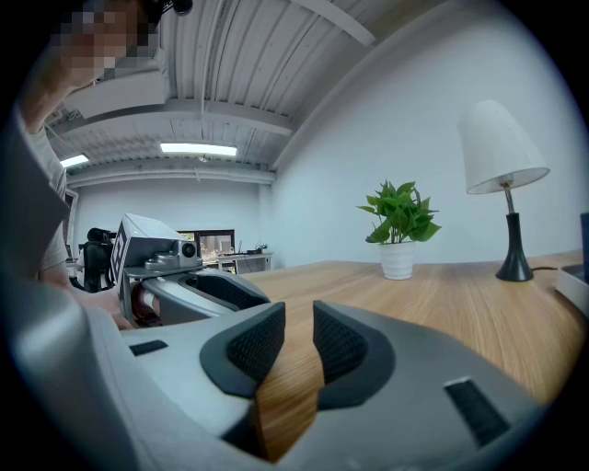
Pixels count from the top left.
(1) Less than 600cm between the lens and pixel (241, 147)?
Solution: yes
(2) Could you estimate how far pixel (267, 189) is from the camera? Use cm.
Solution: 322.3cm
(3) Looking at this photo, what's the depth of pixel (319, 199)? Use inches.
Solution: 66.2in
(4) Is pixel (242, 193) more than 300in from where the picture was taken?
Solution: no
